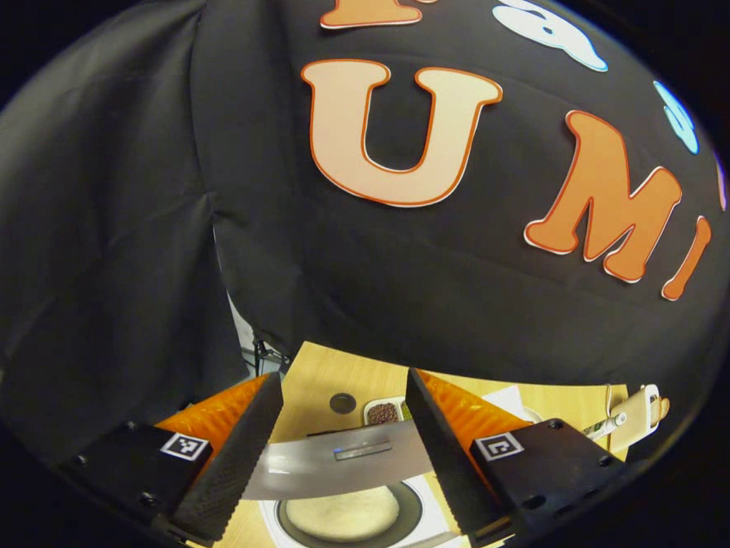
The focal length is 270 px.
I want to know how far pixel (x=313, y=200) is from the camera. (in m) 0.48 m
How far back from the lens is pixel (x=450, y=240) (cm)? 43 cm
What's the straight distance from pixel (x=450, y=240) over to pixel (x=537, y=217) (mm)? 161 mm
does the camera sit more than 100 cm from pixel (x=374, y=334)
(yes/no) no
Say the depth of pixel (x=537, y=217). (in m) 0.36 m
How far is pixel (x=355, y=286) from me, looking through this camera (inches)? 23 in
